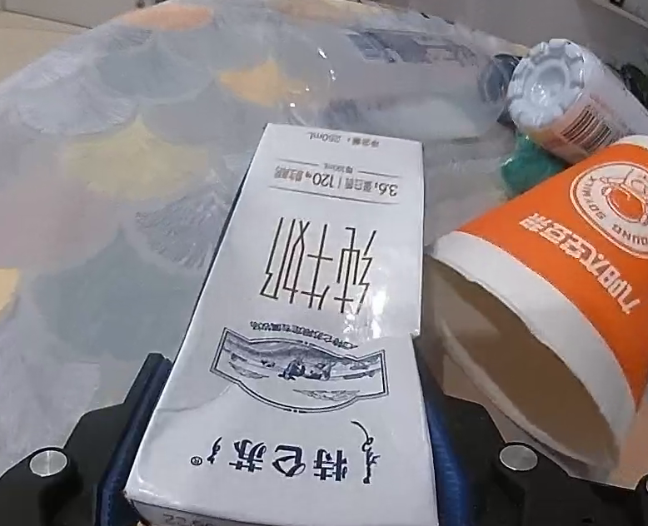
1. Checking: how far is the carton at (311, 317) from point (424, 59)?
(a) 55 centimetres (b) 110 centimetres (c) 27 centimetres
(c) 27 centimetres
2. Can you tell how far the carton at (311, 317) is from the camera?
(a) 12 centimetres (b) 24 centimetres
(a) 12 centimetres
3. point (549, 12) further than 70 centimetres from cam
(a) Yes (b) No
(a) Yes
